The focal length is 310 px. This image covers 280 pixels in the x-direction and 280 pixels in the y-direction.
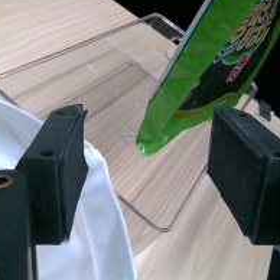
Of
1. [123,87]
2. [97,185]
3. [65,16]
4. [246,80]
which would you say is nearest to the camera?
[97,185]

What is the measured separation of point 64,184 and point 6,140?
12.2 cm

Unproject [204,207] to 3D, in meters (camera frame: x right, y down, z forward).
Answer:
(0.066, 0.069, 0.328)

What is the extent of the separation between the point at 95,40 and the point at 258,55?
0.281 meters

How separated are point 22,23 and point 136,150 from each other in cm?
22.4

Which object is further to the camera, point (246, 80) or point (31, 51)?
point (31, 51)

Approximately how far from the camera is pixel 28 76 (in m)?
0.336

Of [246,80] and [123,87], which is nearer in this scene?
[246,80]

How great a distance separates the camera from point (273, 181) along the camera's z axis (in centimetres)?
8.0

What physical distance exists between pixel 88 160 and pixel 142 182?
14.5cm

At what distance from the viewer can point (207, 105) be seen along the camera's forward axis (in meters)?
0.192

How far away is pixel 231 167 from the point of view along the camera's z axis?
0.096 meters

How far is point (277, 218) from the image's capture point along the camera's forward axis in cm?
8.4

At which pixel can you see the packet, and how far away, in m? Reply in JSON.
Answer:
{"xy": [225, 45], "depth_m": 0.160}

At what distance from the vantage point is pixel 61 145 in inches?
3.32

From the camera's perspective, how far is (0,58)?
335mm

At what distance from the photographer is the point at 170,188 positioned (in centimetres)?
32.4

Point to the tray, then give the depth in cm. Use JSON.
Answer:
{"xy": [110, 80], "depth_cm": 39.3}

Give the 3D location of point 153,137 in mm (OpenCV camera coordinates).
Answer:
(7, -1, 170)
